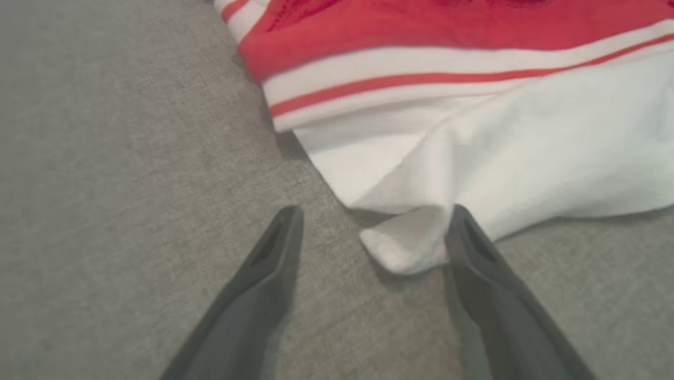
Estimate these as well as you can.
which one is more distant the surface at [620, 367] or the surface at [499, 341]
surface at [620, 367]
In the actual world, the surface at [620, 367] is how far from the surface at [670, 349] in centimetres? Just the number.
1.9
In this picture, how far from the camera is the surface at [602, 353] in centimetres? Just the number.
8.9
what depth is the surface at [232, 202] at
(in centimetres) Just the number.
11.3
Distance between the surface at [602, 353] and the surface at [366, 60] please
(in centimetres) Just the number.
11.2
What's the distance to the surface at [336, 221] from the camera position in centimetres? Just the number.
11.0
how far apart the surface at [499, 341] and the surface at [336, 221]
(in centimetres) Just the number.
5.7
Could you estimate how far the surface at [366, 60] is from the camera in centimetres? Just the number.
11.6
